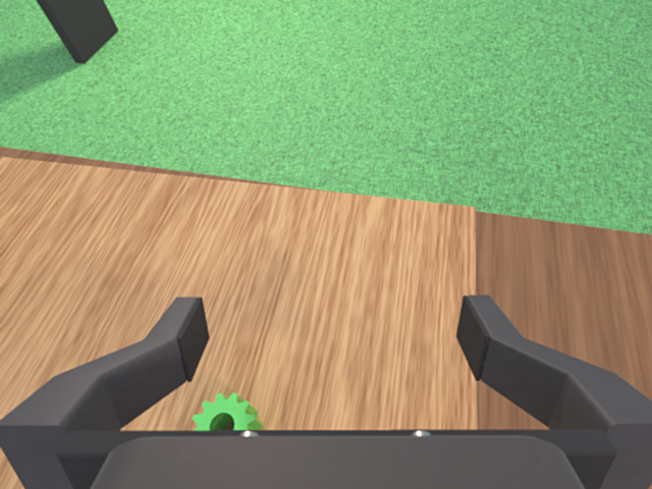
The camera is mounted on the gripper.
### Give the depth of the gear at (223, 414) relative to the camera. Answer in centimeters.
approximately 17.6 centimeters

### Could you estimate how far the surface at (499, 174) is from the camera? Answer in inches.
approximately 45.2 inches

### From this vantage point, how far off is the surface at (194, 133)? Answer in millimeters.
approximately 1356 millimeters

